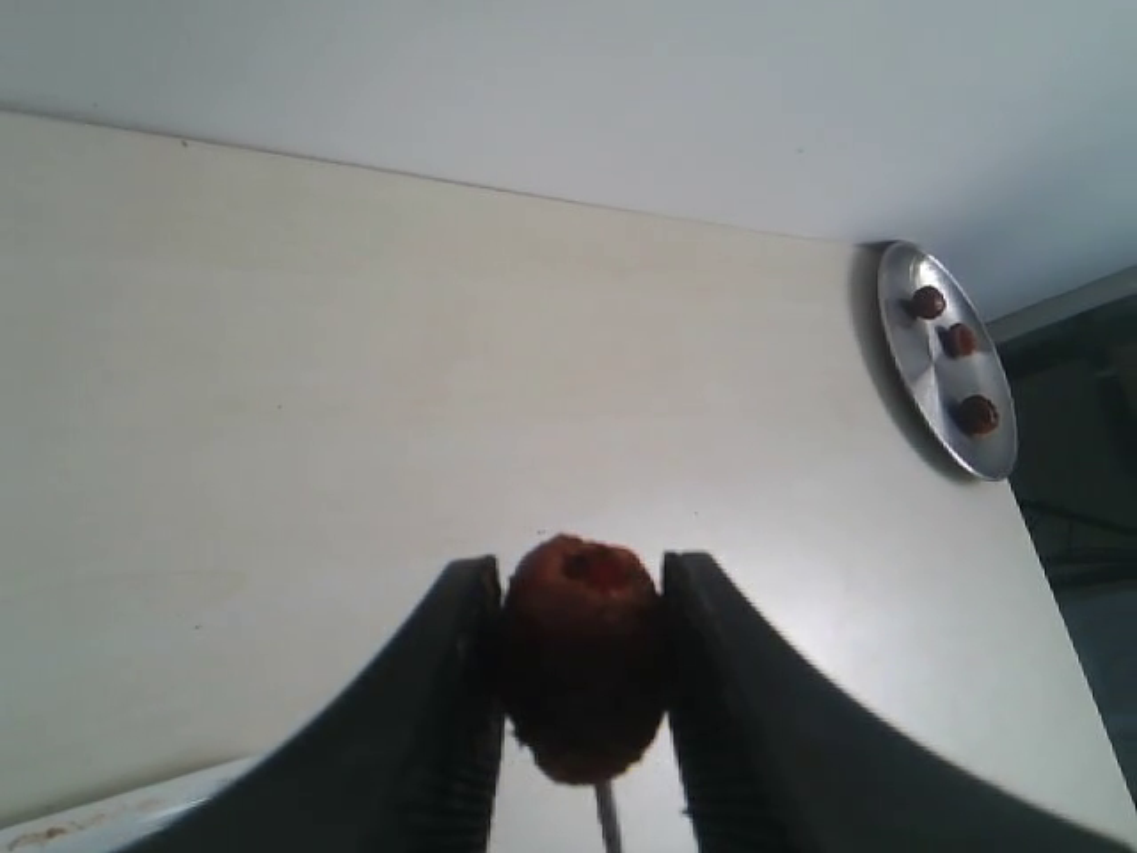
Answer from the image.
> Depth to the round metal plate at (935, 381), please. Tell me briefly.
Roughly 701 millimeters.
